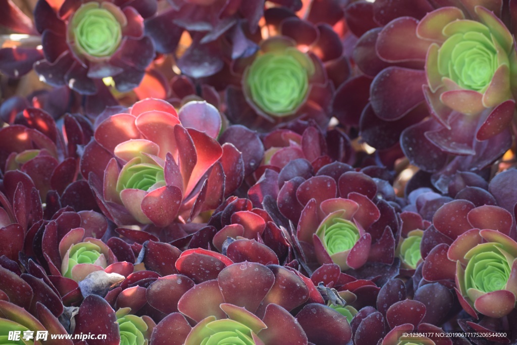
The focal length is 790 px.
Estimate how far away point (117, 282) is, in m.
0.61
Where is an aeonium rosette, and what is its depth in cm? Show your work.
Location: (160, 164)
Edges: (83, 171), (239, 153)
Size in pixels = √((239 - 83)² + (171 - 153)²) = 157 px
Physical size ≈ 13.1 cm
Distance from the camera = focal length × physical size / size in pixels = 790 × 13.1 / 157 = 65.9 cm
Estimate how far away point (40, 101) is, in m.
0.86
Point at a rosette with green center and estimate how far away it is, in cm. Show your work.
Location: (279, 81)
Edges: (255, 105), (306, 54)
Size in pixels = √((306 - 255)² + (105 - 54)²) = 72 px
Physical size ≈ 7.9 cm
Distance from the camera = focal length × physical size / size in pixels = 790 × 7.9 / 72 = 86.7 cm
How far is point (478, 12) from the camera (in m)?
0.70
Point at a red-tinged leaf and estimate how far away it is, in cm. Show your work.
Location: (203, 156)
Edges: (188, 194), (206, 134)
Size in pixels = √((206 - 188)² + (194 - 134)²) = 63 px
Physical size ≈ 5.2 cm
Distance from the camera = focal length × physical size / size in pixels = 790 × 5.2 / 63 = 65.2 cm
